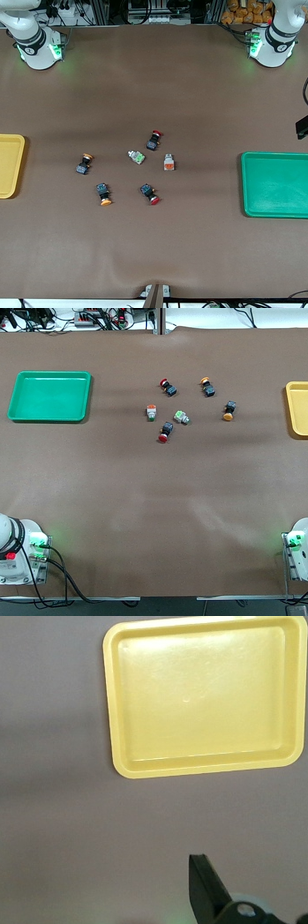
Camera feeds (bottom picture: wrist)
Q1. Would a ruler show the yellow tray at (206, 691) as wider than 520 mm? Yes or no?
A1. no

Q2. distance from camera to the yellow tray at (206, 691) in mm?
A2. The yellow tray at (206, 691) sits about 594 mm away.

